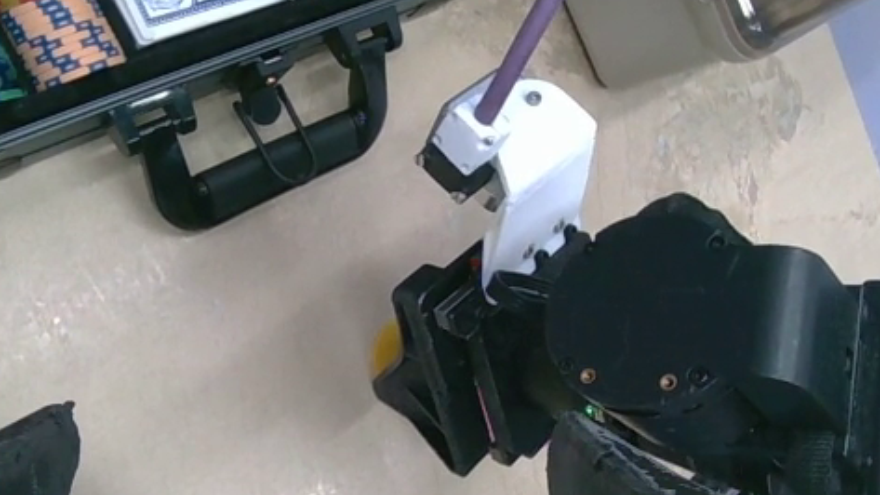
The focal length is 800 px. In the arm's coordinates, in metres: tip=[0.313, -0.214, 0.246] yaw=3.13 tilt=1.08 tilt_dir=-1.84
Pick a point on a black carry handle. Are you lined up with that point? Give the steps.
Black carry handle: pixel (198, 200)
Where the gripper would land, going straight down: (98, 432)
Error right in the image ≈ 0.033 m
Error up in the image ≈ 0.104 m
Image right, in the arm's axes = (cos(yaw), sin(yaw)) = (cos(3.13), sin(3.13)) = (-1.000, 0.012)
Image up, in the arm's axes = (-sin(yaw), cos(yaw)) = (-0.012, -1.000)
Move = error right · image right + error up · image up = 0.033 · (-1.000, 0.012) + 0.104 · (-0.012, -1.000) = (-0.034, -0.104) m
Target = tip + move = (0.313, -0.214) + (-0.034, -0.104) = (0.279, -0.318) m
Distance to move = √((-0.034)² + (-0.104)²) = 0.109 m
Lined up (within 0.02 m)? 0.109 ≥ 0.02, so no
